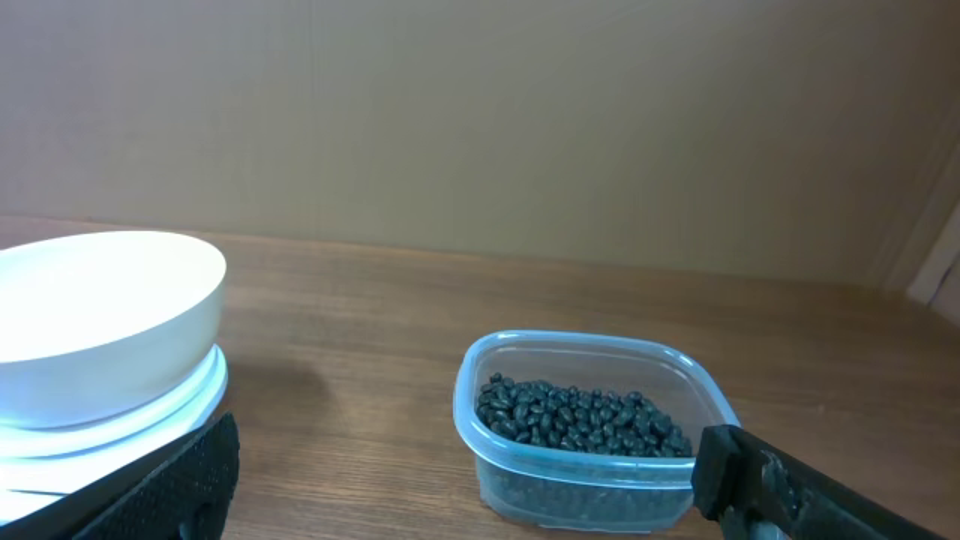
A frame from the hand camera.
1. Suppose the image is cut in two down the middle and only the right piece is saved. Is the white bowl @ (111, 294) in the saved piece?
no
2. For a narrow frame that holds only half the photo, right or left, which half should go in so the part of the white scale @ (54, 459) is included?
left
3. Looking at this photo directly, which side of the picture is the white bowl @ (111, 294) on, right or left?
left
